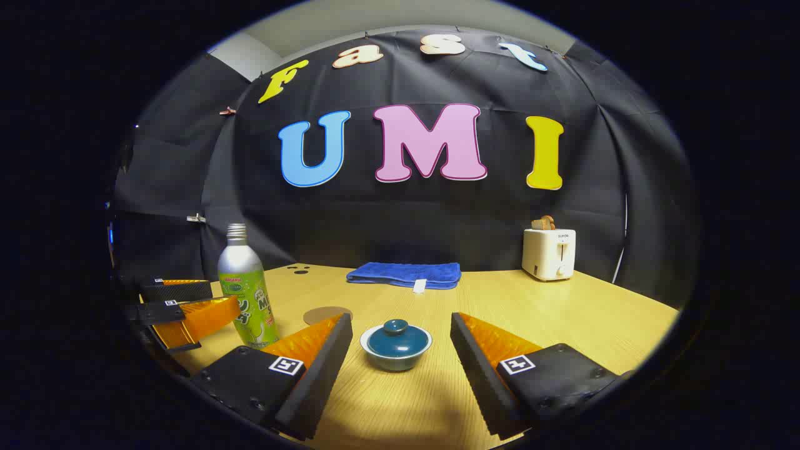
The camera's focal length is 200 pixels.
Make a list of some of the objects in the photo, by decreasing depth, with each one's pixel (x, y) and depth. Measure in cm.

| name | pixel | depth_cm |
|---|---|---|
| blue letter U | [294, 171] | 68.3 |
| blue towel | [445, 276] | 56.5 |
| pink letter M | [454, 129] | 56.4 |
| yellow letter I | [544, 175] | 53.7 |
| white toaster | [547, 255] | 44.8 |
| brown round coaster | [315, 315] | 32.5 |
| blue lidded bowl | [396, 345] | 17.6 |
| green aluminum bottle | [240, 269] | 16.7 |

